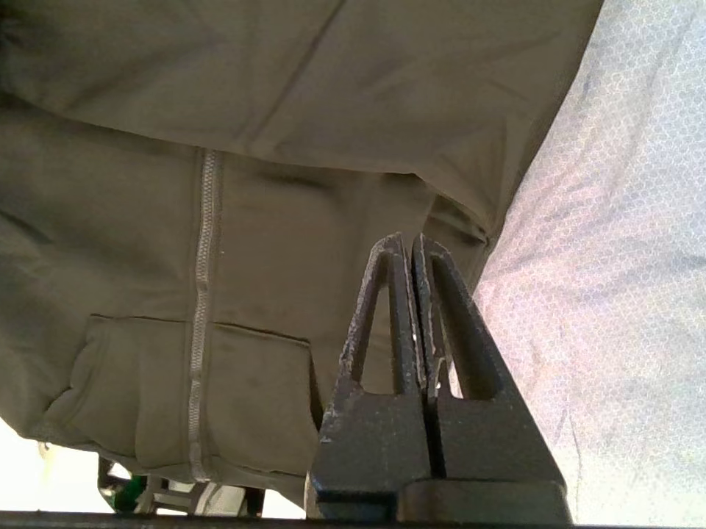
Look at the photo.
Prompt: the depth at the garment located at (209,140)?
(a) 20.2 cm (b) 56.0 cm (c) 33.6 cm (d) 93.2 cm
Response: c

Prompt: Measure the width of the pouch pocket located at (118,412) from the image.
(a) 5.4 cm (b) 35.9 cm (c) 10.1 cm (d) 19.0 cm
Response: c

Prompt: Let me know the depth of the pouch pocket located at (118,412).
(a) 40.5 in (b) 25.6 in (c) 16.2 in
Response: c

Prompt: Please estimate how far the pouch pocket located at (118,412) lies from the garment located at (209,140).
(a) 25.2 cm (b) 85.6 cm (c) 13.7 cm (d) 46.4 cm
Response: a

